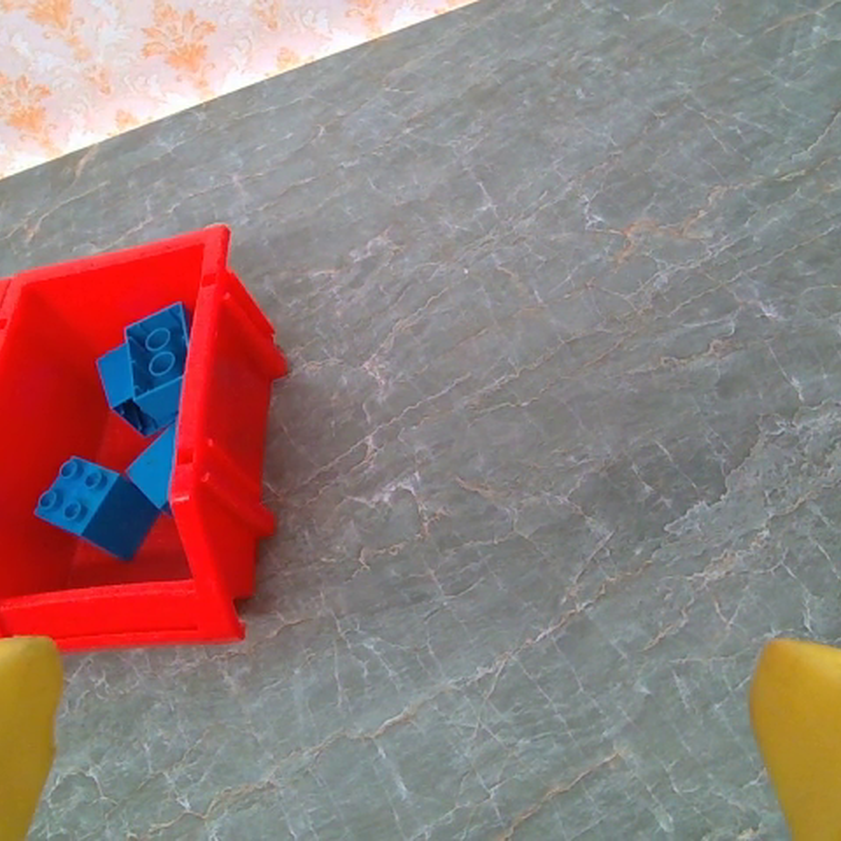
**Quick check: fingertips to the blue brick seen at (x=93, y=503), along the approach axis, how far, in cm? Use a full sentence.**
In the gripper's forward direction, the gap from the tips to the blue brick seen at (x=93, y=503) measures 18.9 cm.

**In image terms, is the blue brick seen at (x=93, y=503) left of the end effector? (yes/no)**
Yes

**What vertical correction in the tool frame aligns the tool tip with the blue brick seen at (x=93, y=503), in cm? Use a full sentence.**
The up/down offset of the blue brick seen at (x=93, y=503) from the tool axis, in the gripper frame, is 9.7 cm down.

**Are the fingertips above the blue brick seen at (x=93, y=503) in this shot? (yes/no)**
No.

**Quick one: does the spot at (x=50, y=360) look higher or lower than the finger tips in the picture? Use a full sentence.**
In the picture, the spot at (x=50, y=360) appears higher than the finger tips.

